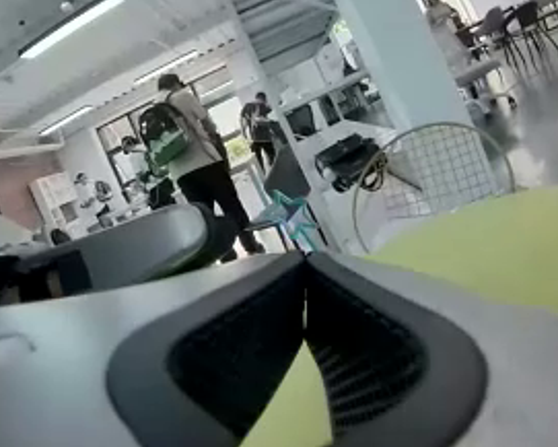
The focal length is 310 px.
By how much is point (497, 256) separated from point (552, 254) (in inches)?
2.76

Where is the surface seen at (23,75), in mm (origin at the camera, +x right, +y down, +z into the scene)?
(-3281, -1536, 3069)

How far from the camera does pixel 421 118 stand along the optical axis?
3.360ft

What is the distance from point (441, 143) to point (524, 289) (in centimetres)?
94.7

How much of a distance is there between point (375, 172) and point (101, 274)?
1.28 m

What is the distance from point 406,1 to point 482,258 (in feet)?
3.24

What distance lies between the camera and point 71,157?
4561 mm

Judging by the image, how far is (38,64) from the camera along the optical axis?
9.870 feet

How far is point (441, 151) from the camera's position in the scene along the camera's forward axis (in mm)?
1108

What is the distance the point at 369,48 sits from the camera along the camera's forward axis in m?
1.00

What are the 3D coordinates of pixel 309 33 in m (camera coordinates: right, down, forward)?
(0.196, -1.251, 1.813)

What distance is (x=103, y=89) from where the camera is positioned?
13.182 feet

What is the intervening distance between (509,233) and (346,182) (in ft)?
3.21

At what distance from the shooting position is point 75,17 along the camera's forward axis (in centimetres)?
201.1

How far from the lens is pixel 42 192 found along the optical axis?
4543 millimetres

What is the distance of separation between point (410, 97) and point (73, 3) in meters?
2.66

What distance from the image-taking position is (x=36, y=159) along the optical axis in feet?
15.14

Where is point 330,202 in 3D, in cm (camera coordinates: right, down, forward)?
(23.2, -8.7, 143.1)
